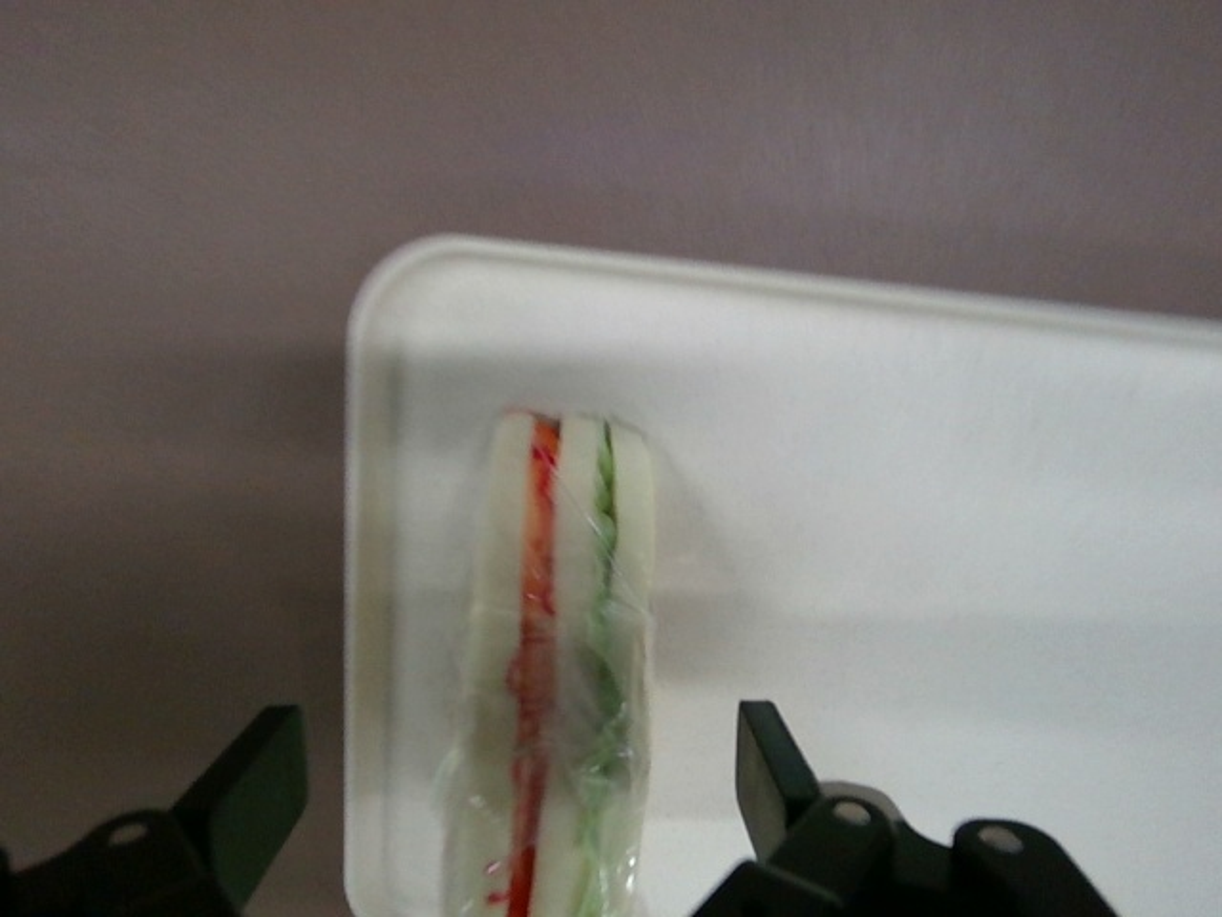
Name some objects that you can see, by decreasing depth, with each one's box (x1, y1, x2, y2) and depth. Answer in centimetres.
white tray: [346, 239, 1222, 917]; 23.2 cm
wrapped sandwich: [445, 413, 653, 917]; 17.6 cm

